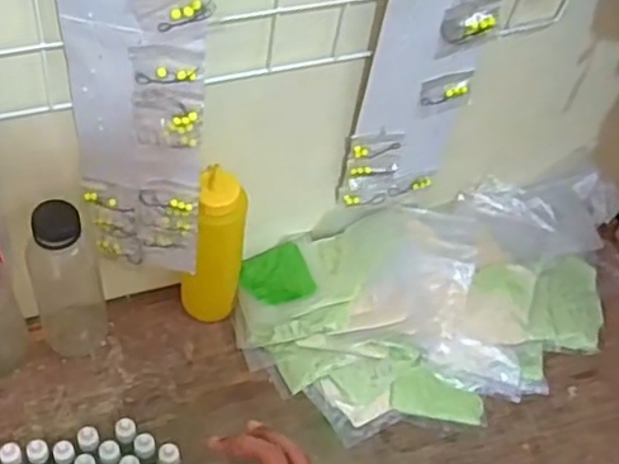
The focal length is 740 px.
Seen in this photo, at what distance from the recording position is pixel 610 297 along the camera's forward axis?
2.900ft

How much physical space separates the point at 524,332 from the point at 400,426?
0.167 m

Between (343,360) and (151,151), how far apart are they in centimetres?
31.1

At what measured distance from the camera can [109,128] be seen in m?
0.551

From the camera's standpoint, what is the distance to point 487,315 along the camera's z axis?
2.598 ft

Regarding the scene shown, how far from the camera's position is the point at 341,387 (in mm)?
742

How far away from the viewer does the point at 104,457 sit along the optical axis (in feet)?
2.049

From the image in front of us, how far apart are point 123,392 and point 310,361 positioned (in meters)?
0.189

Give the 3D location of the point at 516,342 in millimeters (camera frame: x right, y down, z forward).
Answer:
(206, 114, 791)

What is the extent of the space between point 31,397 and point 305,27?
42.9 centimetres

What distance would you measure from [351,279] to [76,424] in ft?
1.011

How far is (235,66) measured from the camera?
1.946 feet

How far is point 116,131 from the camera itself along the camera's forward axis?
0.553 m

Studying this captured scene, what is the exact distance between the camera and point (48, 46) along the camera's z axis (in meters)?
0.493

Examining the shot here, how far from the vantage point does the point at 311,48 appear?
25.50 inches

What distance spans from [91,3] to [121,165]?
0.512ft

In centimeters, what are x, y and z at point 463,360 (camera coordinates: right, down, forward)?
(14.9, 13.0, 76.8)

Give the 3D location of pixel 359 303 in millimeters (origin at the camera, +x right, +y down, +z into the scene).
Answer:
(45, 72, 755)
